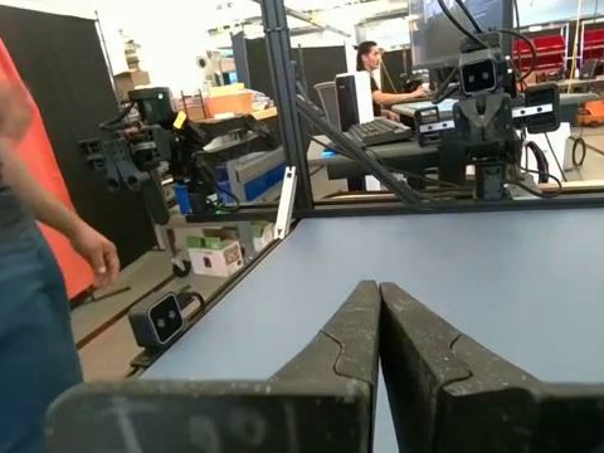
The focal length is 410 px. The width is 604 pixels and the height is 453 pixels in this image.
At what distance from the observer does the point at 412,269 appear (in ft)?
1.767

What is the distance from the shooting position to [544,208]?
0.682m

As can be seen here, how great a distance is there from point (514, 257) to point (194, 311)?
0.428 meters

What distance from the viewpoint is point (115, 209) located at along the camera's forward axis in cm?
322.5

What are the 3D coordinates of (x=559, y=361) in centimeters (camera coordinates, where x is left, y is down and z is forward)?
(-22.2, 11.7, 32.7)

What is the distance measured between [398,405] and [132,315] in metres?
0.406

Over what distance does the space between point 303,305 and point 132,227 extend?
319.1 centimetres

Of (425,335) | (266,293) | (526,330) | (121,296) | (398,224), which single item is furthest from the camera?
(121,296)

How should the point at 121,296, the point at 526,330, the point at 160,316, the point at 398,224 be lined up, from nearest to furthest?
1. the point at 526,330
2. the point at 160,316
3. the point at 398,224
4. the point at 121,296

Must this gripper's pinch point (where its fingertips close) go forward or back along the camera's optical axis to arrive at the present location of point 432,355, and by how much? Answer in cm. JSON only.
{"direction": "back", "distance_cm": 4.4}

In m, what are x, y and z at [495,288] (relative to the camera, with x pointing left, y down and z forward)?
(-0.228, 0.074, 0.457)

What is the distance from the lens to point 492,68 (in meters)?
0.527

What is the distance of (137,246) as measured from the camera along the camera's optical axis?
344.0 centimetres

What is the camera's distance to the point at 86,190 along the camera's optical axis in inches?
117.14

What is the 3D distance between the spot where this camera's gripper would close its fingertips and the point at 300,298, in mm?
415

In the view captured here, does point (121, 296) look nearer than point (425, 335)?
No

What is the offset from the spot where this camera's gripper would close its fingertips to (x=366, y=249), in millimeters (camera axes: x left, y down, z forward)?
(-82, 18, 523)

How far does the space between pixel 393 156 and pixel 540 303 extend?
759mm

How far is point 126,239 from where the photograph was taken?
3.323 m

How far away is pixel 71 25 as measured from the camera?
115.71 inches

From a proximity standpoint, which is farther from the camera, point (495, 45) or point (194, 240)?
point (194, 240)

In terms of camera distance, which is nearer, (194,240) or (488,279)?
(488,279)

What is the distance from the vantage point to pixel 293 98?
748 millimetres

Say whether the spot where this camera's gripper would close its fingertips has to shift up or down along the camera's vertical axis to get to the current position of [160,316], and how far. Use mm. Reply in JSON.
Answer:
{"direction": "down", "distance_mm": 78}

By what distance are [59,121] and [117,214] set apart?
76.6 centimetres

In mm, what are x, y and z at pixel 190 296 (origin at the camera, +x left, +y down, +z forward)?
(135, 86, 508)

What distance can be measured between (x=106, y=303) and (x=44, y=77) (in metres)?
1.509
